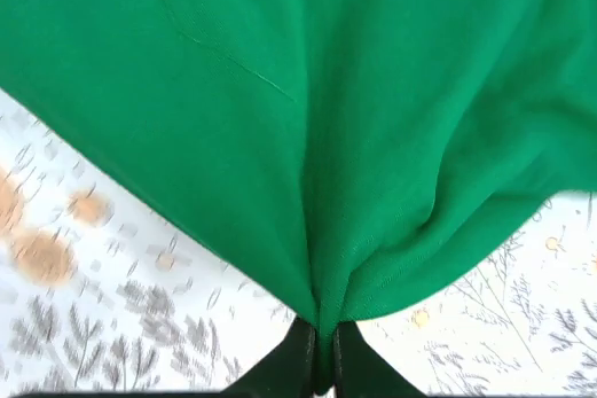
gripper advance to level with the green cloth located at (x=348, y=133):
4 in.
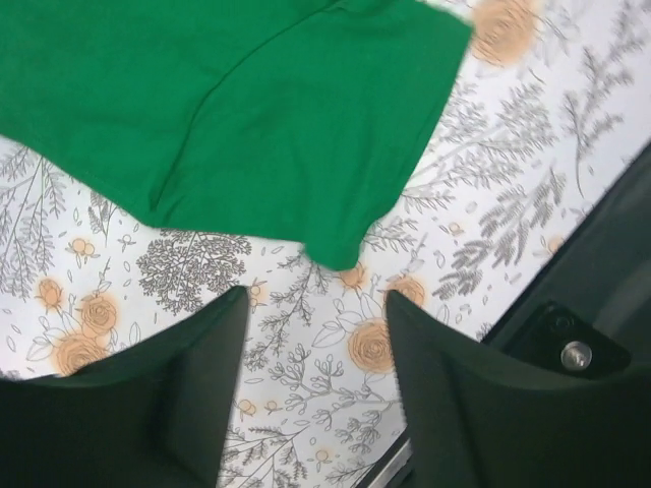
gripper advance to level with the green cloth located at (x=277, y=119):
6 in.
